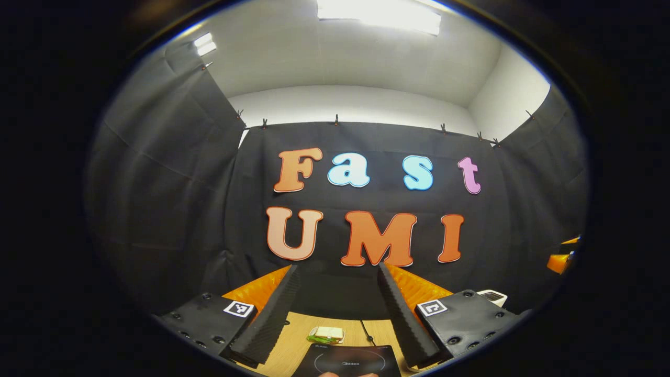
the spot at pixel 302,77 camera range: 181 cm.
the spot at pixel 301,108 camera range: 189 cm.
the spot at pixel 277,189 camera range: 97 cm.
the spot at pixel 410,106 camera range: 181 cm.
